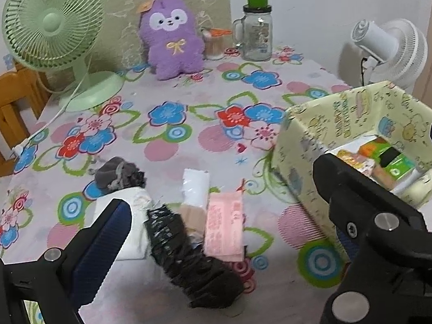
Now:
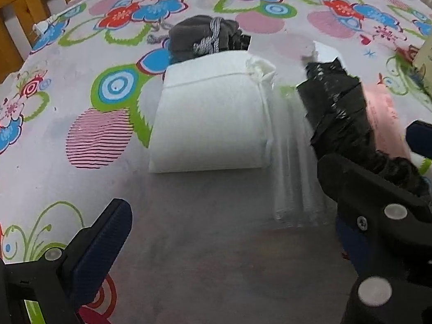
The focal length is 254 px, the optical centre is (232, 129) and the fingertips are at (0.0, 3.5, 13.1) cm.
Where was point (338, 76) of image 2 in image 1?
[162, 218]
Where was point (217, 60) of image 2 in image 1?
[119, 196]
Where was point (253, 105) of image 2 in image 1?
[133, 226]
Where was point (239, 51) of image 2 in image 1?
[133, 188]
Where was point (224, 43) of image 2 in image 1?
[126, 181]
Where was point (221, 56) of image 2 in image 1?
[122, 192]
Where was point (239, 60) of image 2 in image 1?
[130, 196]
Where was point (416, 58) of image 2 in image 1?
[273, 160]
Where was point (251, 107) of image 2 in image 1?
[132, 227]
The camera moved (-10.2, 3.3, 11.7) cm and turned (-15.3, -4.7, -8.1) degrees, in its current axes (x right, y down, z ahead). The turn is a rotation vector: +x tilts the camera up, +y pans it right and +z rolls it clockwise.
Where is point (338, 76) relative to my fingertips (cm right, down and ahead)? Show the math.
In image 1: (162, 218)
Lens distortion: too large to triangulate
Depth: about 11.5 cm
Right of the camera: about 5.2 cm
Down from the camera: about -2.6 cm
From the fingertips = (right, down, depth) - fingertips = (5.2, -2.6, 11.5) - (0.0, 3.5, 13.1) = (5.2, -6.1, -1.6) cm
Between the fingers? no
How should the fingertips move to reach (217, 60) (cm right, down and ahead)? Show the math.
In image 1: (119, 196)
Lens distortion: too large to triangulate
Depth: about 17.0 cm
Right of the camera: about -1.0 cm
Down from the camera: about -4.8 cm
From the fingertips = (right, down, depth) - fingertips = (-1.0, -4.8, 17.0) - (0.0, 3.5, 13.1) = (-1.0, -8.3, 3.9) cm
Between the fingers? no
